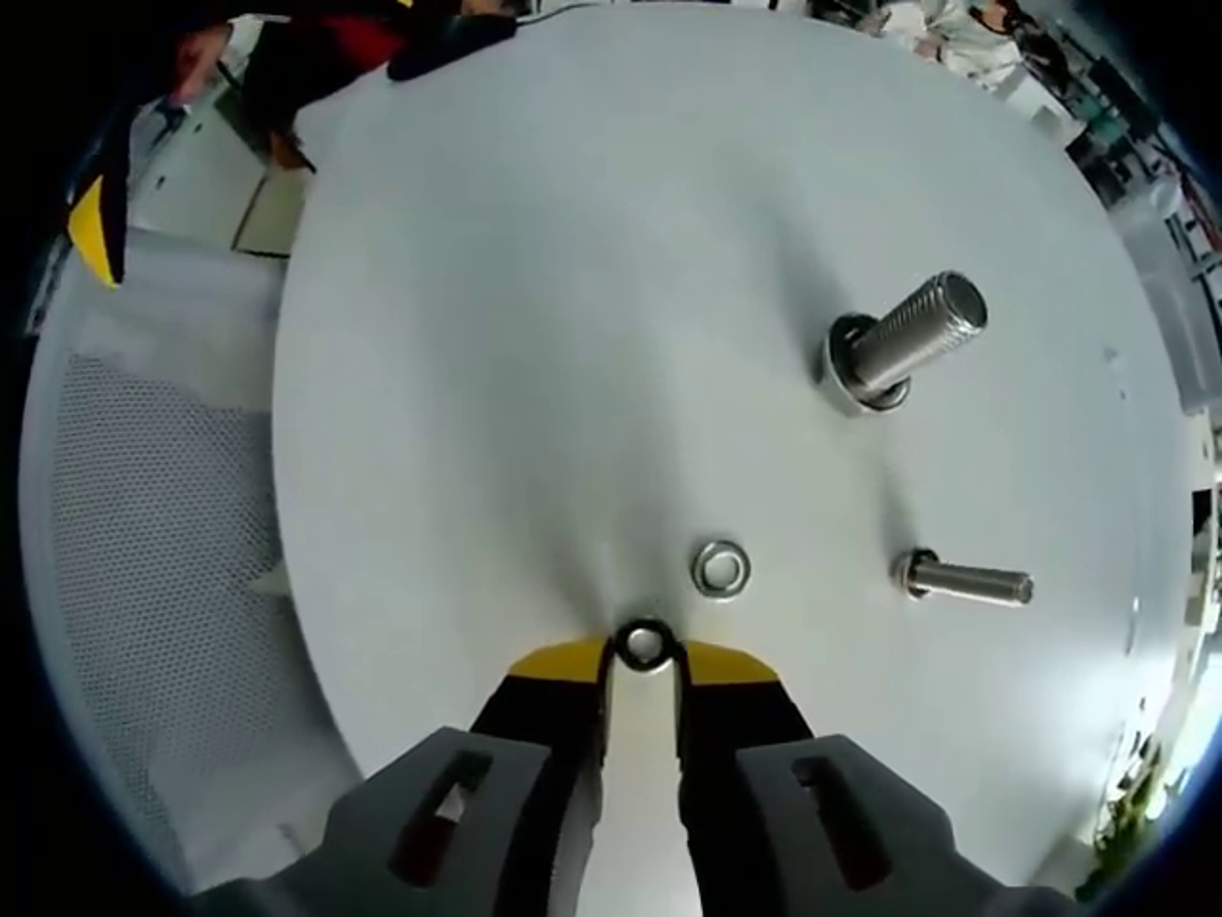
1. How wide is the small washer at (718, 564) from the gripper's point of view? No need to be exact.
2 centimeters
